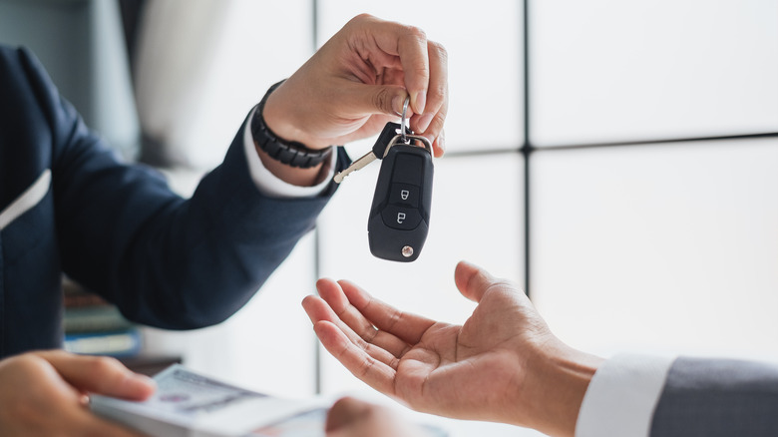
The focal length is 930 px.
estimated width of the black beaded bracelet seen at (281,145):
0.058 m
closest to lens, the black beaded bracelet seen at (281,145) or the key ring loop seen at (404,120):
the key ring loop
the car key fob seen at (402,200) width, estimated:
0.034 m
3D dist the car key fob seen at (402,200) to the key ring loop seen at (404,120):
0.049 m
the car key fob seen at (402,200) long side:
0.074 m
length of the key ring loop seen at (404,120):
0.027 m
